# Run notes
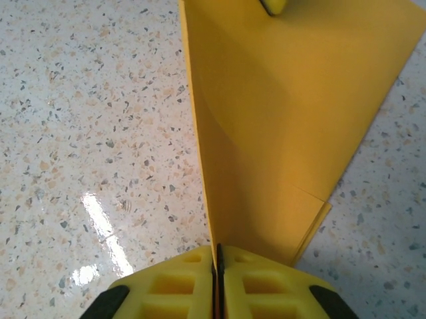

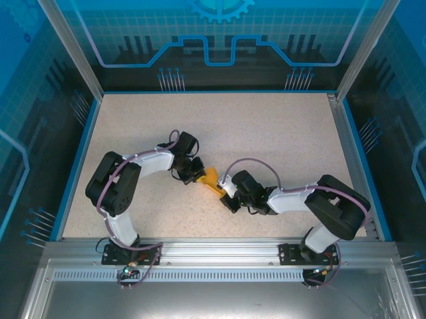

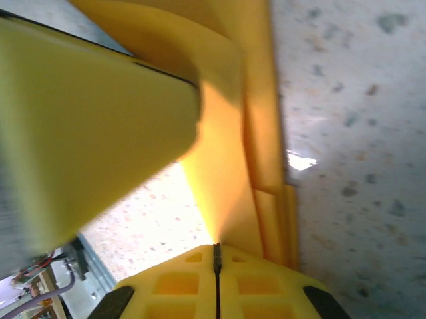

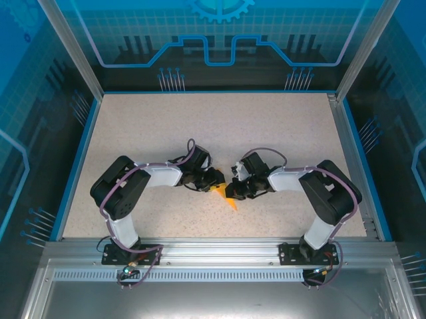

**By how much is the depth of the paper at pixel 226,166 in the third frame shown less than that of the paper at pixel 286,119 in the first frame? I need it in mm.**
27 millimeters

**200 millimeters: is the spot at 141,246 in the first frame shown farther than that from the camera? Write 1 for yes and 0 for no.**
0

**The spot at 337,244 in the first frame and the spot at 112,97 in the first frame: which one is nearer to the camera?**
the spot at 337,244 in the first frame

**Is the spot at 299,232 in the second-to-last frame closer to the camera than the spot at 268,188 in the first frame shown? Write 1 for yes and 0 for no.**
1

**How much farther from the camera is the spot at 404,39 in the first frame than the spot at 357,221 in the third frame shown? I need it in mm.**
53 millimeters

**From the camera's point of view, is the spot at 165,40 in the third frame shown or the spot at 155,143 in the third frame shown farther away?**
the spot at 165,40 in the third frame shown

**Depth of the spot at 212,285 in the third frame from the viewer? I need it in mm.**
63 millimeters

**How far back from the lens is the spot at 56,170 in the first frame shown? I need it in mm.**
119 millimeters

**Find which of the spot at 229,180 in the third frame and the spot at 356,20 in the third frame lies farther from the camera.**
the spot at 229,180 in the third frame

